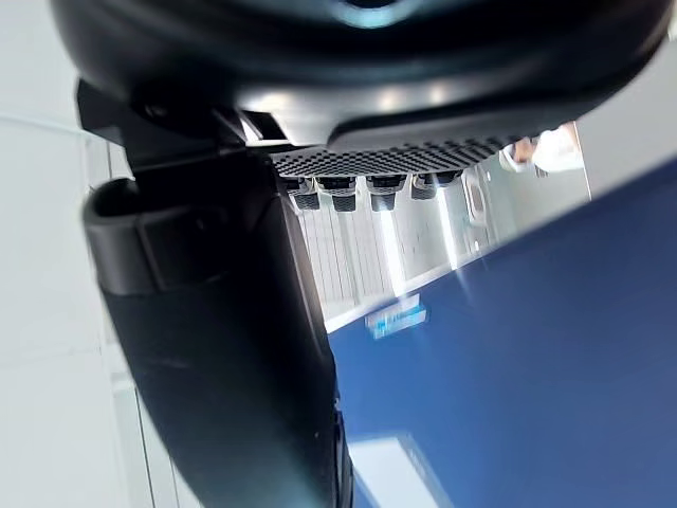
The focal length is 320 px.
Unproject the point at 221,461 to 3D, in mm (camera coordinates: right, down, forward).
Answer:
(-23, 39, 60)

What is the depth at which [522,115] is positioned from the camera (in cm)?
5.0

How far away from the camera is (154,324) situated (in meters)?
0.05

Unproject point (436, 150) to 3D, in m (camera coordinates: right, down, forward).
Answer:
(0.020, -0.024, 0.070)

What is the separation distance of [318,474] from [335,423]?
1.1 cm

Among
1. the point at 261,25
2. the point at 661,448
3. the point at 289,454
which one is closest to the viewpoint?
the point at 261,25

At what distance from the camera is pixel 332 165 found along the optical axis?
0.08 metres

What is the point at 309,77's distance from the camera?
0.04m

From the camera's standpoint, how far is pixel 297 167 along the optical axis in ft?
0.27

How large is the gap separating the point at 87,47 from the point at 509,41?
0.06 metres

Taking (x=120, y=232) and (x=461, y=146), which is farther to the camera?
(x=461, y=146)

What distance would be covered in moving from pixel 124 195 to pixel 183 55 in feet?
0.08

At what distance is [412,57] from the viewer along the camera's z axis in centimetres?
4.1

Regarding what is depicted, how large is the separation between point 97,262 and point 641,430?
258 mm

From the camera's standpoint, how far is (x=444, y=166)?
0.289 feet

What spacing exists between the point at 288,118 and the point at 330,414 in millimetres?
61

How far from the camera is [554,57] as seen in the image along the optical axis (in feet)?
0.14

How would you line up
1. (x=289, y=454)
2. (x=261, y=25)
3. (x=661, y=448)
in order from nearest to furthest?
(x=261, y=25) → (x=289, y=454) → (x=661, y=448)

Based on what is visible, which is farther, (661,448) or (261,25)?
(661,448)

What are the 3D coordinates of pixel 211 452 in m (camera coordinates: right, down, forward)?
(-0.025, 0.036, 0.059)

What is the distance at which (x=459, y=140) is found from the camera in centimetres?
6.0

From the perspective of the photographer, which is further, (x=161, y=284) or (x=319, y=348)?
(x=319, y=348)
